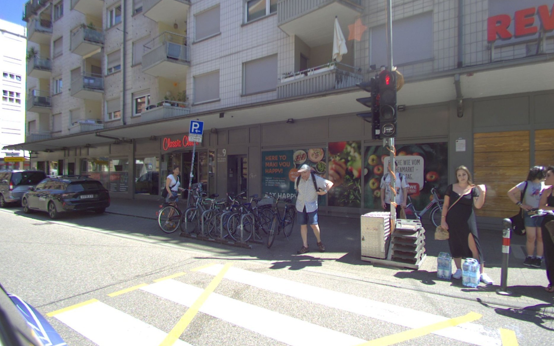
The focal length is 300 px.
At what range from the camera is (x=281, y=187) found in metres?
11.2

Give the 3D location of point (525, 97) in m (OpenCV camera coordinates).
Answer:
(6.03, -1.77, 7.31)

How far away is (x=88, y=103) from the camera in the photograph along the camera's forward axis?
19.6 meters

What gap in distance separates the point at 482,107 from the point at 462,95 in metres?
0.56

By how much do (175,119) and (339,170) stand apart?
21.9ft

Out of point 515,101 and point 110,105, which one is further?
point 110,105

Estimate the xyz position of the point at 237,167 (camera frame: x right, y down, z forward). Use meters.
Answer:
(-1.72, -0.24, 12.78)

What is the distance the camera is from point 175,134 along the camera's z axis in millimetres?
14745

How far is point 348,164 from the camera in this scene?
9.77 meters

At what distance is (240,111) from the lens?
10.2m

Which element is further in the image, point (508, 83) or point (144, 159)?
point (144, 159)

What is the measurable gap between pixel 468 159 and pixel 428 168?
962mm

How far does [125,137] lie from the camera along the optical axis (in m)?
16.4

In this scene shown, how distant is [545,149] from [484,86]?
2.02 meters

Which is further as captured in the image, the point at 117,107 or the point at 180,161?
the point at 117,107

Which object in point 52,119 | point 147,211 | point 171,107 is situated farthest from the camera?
point 52,119

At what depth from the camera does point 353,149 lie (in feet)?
31.8

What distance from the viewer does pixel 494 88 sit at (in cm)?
724

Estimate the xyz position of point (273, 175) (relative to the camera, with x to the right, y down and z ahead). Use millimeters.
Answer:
(-128, 83, 11457)

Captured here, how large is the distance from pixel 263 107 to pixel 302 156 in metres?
2.30

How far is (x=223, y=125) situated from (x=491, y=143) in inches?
355

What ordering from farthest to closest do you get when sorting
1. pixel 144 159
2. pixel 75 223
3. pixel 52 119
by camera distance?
pixel 52 119, pixel 144 159, pixel 75 223

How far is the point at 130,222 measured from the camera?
382 inches
